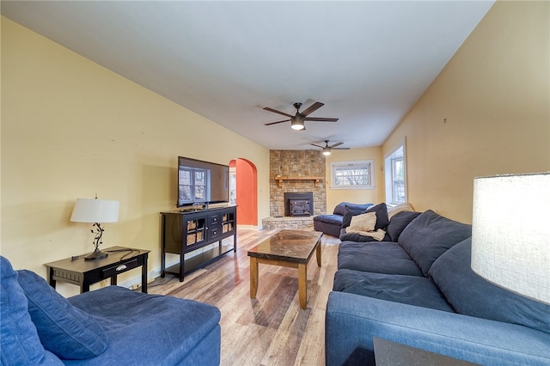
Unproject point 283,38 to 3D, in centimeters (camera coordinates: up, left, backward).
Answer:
(126, -7, -179)

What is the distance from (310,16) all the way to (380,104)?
84.1 inches

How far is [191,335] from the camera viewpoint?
3.53ft

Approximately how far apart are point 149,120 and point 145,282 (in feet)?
6.61

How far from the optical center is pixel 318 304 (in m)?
2.14

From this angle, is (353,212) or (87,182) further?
(353,212)

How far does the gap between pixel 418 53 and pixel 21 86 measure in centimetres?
355

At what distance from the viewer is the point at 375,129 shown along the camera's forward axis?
4.53 m

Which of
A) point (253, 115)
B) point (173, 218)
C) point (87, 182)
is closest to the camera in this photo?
point (87, 182)

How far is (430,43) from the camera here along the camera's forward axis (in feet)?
6.08

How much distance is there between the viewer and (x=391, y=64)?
7.16ft

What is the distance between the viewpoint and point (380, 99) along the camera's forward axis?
3.01m

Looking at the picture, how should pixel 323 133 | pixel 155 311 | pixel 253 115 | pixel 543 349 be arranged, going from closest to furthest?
pixel 543 349 → pixel 155 311 → pixel 253 115 → pixel 323 133

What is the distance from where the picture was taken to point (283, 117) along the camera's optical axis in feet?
12.3

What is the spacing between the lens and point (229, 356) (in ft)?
4.92

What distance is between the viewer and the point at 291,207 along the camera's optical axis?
674cm

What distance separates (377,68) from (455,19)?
71 centimetres

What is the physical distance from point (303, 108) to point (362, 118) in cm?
127

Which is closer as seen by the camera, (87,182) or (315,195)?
(87,182)

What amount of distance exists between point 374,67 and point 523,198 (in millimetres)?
2161

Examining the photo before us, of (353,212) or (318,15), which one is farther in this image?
(353,212)

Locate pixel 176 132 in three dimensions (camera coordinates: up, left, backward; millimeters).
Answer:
(782, 1530, -3193)

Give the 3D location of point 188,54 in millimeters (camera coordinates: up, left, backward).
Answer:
(1252, 842, -2002)
